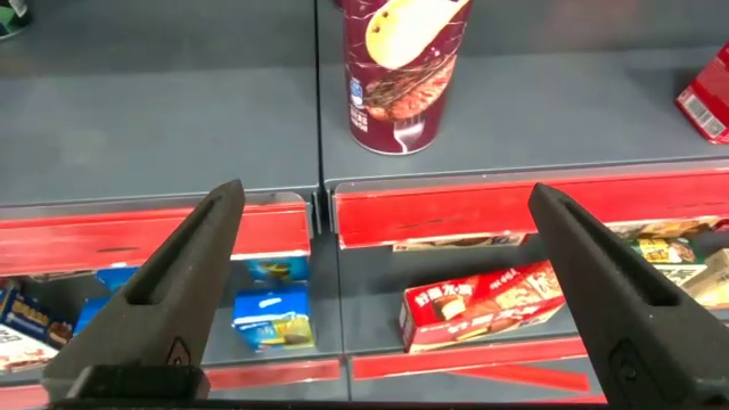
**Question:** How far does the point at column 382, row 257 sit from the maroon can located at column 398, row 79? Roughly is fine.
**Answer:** 44 centimetres.

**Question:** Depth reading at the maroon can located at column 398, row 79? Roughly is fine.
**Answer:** 20 centimetres.

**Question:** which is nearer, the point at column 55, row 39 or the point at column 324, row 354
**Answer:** The point at column 55, row 39.

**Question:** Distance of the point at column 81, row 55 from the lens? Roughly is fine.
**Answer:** 33 centimetres.

